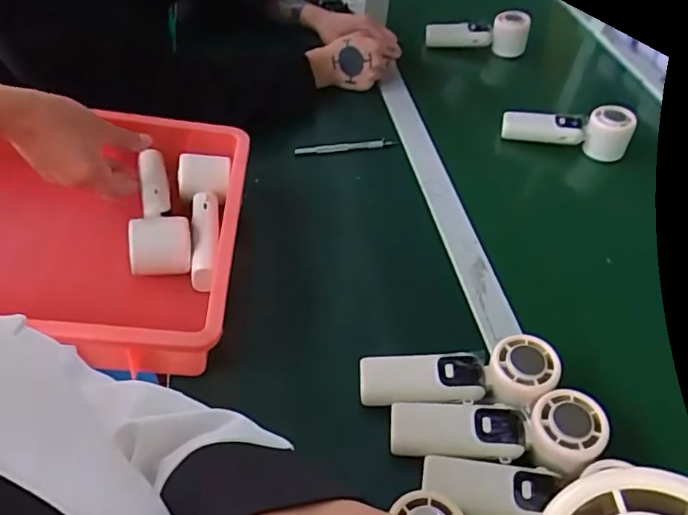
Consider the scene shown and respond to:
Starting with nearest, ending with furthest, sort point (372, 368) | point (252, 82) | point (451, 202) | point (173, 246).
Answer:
point (372, 368)
point (173, 246)
point (451, 202)
point (252, 82)

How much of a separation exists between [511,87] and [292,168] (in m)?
0.542

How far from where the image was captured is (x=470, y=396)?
47.5 centimetres

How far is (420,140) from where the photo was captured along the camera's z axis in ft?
2.348

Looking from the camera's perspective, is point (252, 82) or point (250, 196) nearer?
point (250, 196)

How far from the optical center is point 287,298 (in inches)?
26.84

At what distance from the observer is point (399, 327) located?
65.7 centimetres

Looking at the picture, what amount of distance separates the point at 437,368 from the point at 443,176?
0.270 metres

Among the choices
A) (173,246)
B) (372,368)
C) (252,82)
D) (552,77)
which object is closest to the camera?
(372,368)

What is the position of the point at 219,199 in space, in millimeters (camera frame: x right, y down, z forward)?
(-135, -62, 608)

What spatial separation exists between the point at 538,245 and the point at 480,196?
13.4 cm

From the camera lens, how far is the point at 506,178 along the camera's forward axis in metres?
0.828

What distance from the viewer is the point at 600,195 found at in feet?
2.675

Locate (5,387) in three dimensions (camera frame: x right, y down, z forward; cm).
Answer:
(-9.2, 3.5, 15.3)

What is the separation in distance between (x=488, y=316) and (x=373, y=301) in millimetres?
154

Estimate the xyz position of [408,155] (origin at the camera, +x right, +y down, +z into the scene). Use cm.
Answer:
(8.2, -13.0, 71.9)

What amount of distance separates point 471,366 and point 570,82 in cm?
81.1

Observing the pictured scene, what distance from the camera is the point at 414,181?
2.313 ft

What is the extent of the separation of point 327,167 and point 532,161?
299 mm

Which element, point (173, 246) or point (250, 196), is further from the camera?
point (250, 196)

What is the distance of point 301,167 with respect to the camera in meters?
0.725

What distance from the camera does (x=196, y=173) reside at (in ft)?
2.095
